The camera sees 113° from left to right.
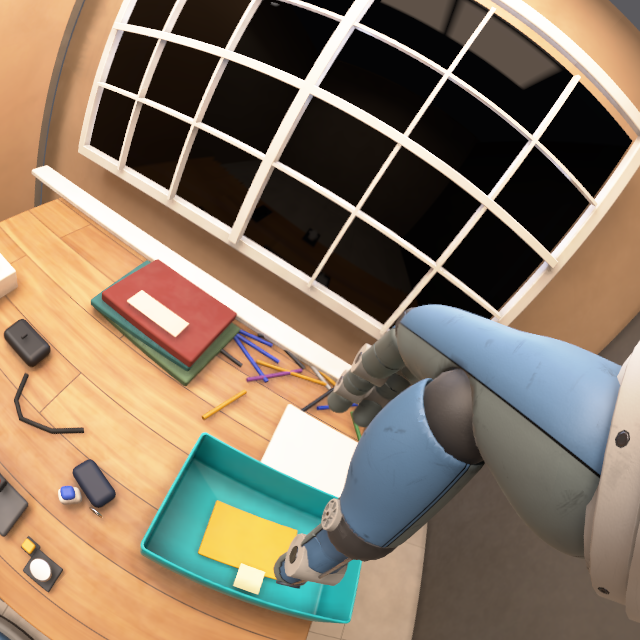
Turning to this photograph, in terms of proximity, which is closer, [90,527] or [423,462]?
[423,462]

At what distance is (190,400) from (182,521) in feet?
0.927

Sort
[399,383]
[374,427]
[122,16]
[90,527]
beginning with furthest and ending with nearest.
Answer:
[122,16], [90,527], [399,383], [374,427]

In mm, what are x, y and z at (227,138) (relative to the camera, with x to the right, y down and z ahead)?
(-302, -593, 913)

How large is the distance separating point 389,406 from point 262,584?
0.587 m

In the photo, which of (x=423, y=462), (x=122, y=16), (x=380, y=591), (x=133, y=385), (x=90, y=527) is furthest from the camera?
(x=380, y=591)

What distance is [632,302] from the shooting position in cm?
95.1

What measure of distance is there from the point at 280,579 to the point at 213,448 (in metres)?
0.420

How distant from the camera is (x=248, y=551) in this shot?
1.618ft

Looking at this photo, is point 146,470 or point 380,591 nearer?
point 146,470

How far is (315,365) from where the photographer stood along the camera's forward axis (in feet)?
3.128

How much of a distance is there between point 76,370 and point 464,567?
1681mm

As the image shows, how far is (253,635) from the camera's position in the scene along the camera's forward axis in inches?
14.82

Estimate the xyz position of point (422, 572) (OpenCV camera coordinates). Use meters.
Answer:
(0.542, 1.335, 1.286)

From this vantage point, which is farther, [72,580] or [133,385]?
[133,385]

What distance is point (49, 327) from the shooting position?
590mm

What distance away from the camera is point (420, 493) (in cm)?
10.4

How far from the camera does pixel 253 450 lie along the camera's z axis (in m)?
0.681

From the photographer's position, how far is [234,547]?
487mm

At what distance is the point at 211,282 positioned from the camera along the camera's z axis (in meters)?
0.973

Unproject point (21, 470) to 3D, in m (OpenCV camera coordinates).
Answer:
(-0.549, 0.277, 0.367)

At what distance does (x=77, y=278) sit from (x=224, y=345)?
0.478m

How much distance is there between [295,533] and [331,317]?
3.153 feet
